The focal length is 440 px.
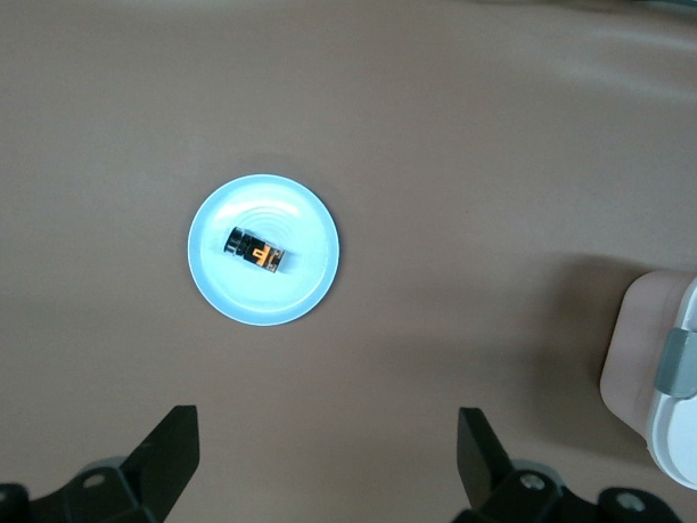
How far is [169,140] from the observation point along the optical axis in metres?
0.553

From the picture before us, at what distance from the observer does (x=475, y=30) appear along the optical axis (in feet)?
1.802

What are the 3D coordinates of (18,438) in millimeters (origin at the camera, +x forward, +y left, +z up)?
(570, 425, -228)

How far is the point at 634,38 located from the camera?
0.551m

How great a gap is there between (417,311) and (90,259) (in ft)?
1.379

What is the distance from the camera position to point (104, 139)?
0.552 metres

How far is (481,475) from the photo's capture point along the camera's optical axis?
12.0 cm

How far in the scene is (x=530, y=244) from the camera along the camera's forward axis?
564 millimetres

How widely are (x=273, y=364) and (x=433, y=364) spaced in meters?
0.206

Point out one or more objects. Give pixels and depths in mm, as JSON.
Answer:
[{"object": "light blue plate", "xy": [261, 305], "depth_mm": 561}, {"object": "orange switch", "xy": [256, 253], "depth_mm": 522}, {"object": "white box", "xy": [681, 384], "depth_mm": 414}]

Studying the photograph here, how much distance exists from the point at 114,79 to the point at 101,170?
114 millimetres

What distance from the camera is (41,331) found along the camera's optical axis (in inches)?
22.19

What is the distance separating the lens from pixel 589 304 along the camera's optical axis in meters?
0.568

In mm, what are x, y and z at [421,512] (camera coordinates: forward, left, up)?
(578, -98, -332)
